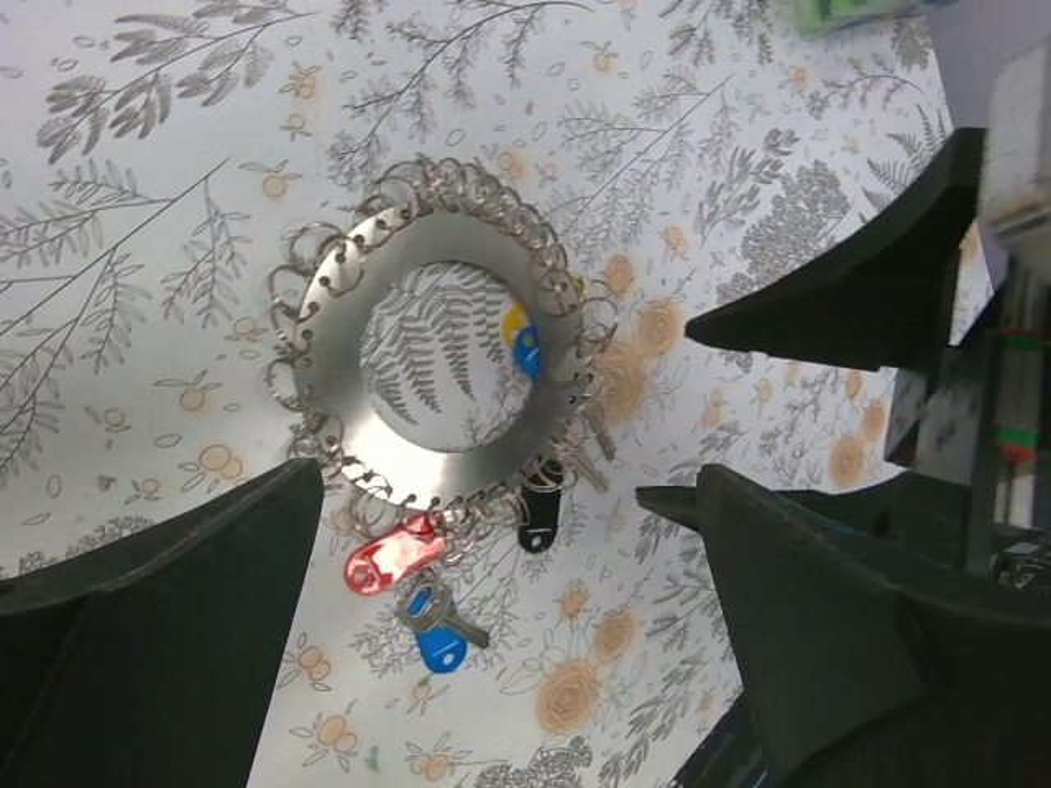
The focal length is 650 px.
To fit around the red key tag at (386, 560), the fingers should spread 0.8 inches.
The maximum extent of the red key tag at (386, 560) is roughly 1.8 inches.
